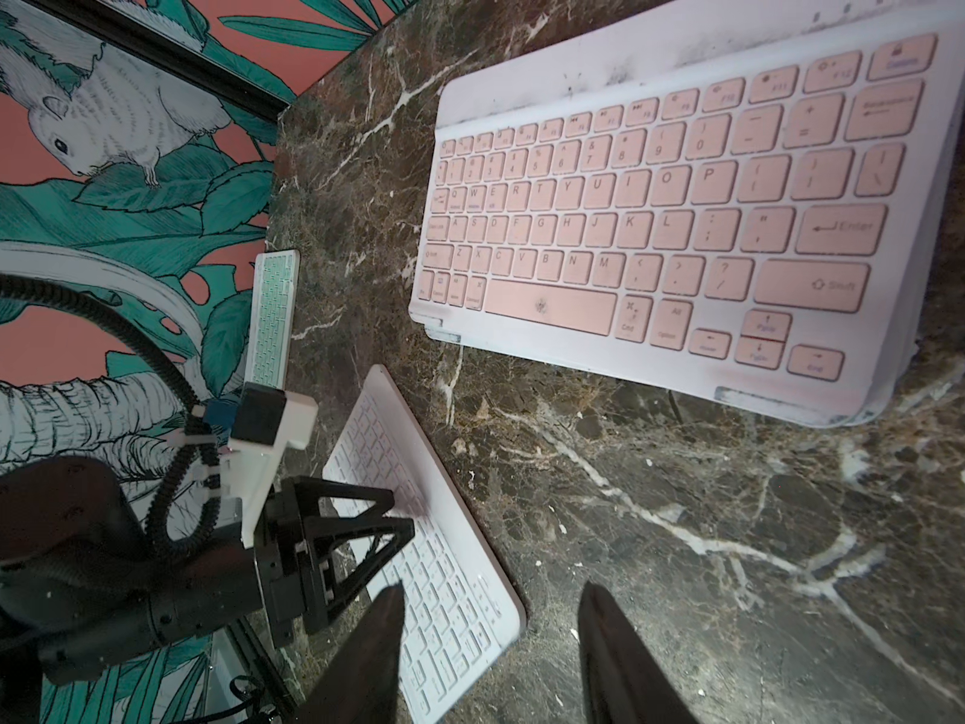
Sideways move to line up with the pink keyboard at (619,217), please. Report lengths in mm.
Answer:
57 mm right, more or less.
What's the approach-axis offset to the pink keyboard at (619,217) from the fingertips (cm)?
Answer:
12.7 cm forward.
